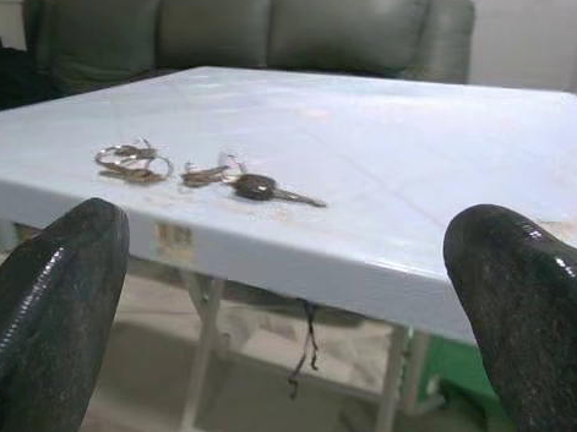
So how far away from us is the black-headed key at pixel (256, 186) in this picture, in millimetres? No need to be exact. Tell me briefly.
=> It's about 400 mm away.
So how far away from us is the surface at (72, 302) in this picture, in millimetres? No need to be exact. Tell me briefly.
=> It's about 70 mm away.
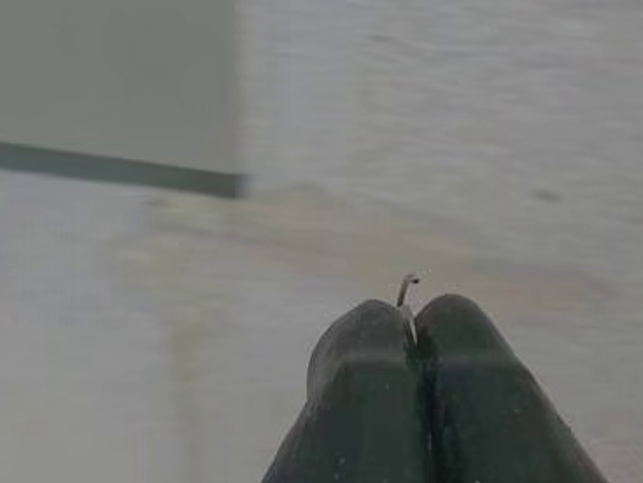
So how far away from us is the surface at (526, 443) in this picture, in millimetres? No need to be exact. Tell me briefly.
=> It's about 63 mm away.
So how far away from us is the surface at (188, 175) in this picture, in millimetres? No need to be exact. Tell me briefly.
=> It's about 236 mm away.
